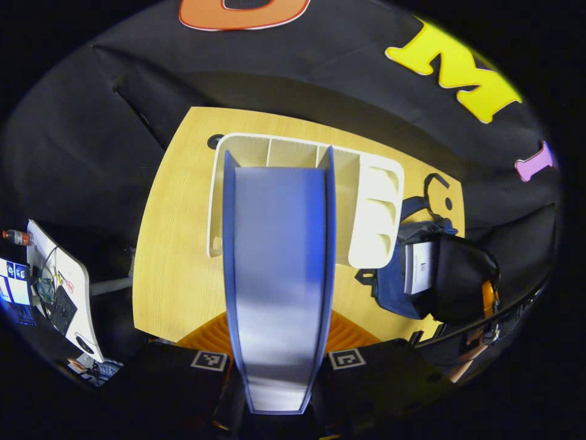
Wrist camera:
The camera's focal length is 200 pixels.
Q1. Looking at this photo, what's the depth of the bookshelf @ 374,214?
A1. 13.6 in

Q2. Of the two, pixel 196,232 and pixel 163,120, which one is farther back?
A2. pixel 163,120

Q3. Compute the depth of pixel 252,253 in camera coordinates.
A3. 3.0 in

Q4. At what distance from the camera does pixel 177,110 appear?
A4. 19.8 in

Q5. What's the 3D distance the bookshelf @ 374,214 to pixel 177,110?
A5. 29.0 in

